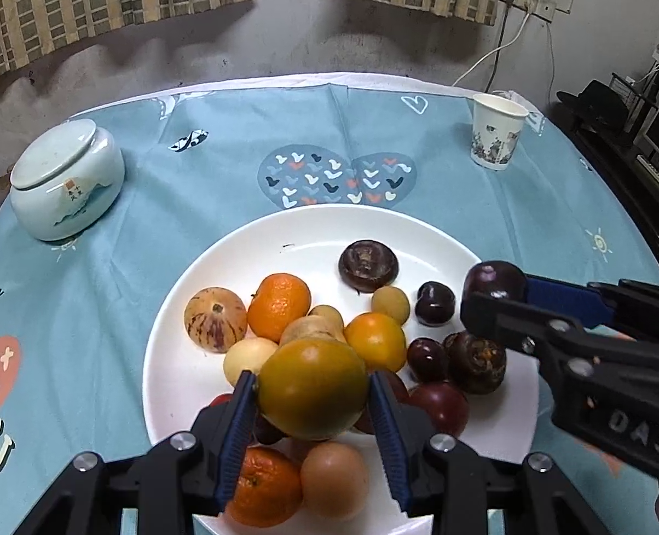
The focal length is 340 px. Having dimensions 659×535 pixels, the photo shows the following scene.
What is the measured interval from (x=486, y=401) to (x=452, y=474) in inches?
6.50

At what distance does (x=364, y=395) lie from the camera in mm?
111

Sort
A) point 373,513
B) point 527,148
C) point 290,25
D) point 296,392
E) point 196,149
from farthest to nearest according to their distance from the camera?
point 290,25
point 527,148
point 196,149
point 373,513
point 296,392

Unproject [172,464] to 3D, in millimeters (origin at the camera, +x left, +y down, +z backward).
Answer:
(35, 44, -60)

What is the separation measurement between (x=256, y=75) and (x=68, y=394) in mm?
954

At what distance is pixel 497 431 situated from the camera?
0.596ft

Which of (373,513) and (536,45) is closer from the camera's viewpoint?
(373,513)

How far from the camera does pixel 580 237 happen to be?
31.5 cm

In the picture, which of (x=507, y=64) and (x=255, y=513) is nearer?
(x=255, y=513)

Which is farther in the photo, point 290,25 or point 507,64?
point 507,64

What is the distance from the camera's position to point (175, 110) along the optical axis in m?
0.403

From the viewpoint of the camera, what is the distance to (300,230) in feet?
0.856

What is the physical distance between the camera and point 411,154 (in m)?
0.369

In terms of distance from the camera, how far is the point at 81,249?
0.257 metres

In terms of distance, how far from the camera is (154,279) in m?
0.245

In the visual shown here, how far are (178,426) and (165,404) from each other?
0.015 metres

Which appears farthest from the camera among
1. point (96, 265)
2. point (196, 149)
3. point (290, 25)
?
point (290, 25)

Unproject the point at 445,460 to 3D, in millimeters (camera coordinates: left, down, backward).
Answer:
(-28, 45, -66)

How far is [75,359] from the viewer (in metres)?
0.196

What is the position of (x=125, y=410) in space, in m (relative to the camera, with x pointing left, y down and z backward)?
(0.137, 0.095, -0.181)

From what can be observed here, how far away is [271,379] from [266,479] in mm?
71

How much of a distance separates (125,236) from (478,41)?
1.102 m

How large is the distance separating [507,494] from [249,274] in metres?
0.218
